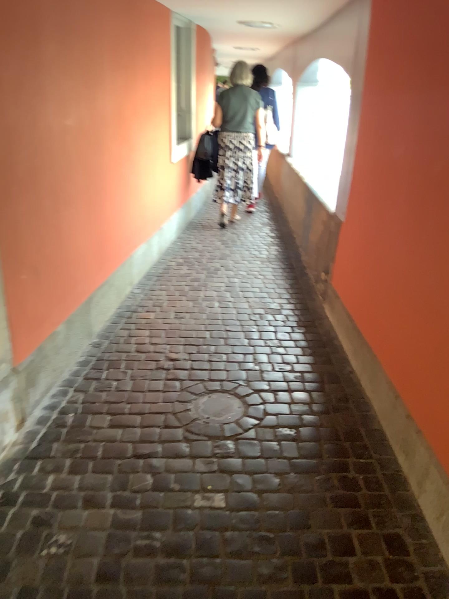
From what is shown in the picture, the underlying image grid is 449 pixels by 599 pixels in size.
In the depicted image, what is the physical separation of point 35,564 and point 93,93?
231cm

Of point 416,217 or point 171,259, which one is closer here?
point 416,217

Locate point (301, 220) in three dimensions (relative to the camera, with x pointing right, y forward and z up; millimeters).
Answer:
(699, 4434, 653)

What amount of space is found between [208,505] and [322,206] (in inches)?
90.3

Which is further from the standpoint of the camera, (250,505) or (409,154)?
(409,154)

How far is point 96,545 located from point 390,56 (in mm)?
2341

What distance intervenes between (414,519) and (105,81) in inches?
108

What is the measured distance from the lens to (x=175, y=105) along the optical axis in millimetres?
4816

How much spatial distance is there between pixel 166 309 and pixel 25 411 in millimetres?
1328

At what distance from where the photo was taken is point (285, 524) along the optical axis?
5.80 ft

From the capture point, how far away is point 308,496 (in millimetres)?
1889

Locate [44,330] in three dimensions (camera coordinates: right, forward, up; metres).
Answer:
(-0.86, 2.38, -0.18)

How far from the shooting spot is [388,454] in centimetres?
210

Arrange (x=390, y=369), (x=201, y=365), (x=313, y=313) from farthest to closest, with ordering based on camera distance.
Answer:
(x=313, y=313) → (x=201, y=365) → (x=390, y=369)

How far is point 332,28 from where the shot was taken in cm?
347

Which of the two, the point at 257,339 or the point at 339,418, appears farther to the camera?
the point at 257,339

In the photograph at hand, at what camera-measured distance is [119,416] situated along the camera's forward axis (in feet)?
7.54

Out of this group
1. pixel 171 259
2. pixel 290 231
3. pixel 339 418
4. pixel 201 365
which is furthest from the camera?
pixel 290 231

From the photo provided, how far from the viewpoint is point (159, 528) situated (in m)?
1.74

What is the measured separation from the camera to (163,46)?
4211mm

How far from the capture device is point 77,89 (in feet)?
8.37

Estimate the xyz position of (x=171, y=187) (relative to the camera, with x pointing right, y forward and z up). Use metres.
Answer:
(-0.52, 4.86, 1.04)

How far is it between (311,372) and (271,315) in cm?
70
